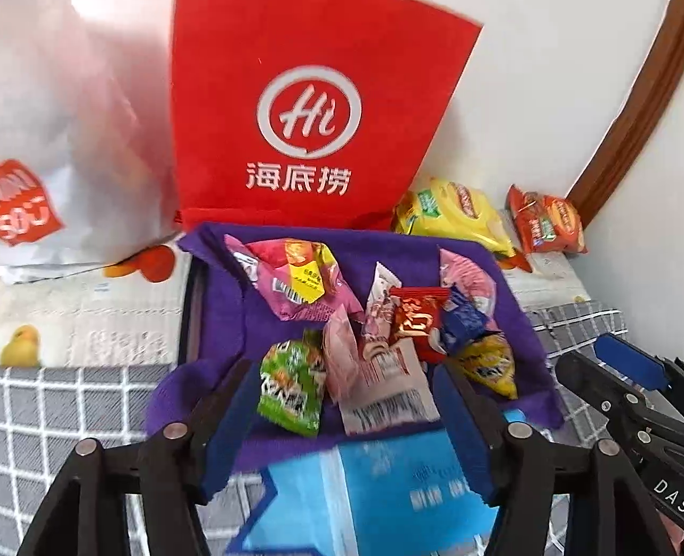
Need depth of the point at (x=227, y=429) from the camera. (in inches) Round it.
3 in.
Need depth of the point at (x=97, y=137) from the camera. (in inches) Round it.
7 in.
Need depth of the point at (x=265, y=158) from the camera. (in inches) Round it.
10 in.
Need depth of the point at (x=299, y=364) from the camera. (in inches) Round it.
8 in.
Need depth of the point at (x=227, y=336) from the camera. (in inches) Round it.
10 in.
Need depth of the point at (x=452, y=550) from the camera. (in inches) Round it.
6 in.
